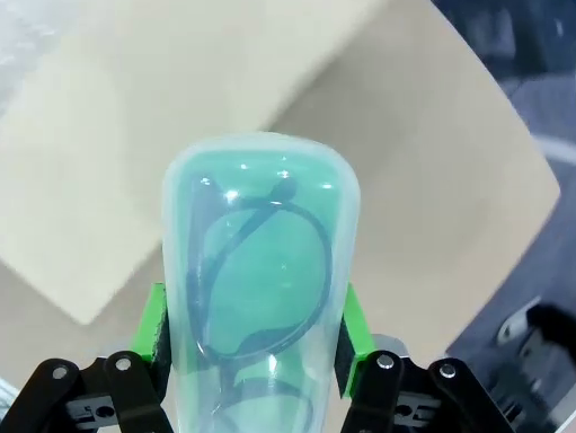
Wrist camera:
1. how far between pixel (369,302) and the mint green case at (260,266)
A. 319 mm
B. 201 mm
A
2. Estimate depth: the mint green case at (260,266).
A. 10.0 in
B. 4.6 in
B
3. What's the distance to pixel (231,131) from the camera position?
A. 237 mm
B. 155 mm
A
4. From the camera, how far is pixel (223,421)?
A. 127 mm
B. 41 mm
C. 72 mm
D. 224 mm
A
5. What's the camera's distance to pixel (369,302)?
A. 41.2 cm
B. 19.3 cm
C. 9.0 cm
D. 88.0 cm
A
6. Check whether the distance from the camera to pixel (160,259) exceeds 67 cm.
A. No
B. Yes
A
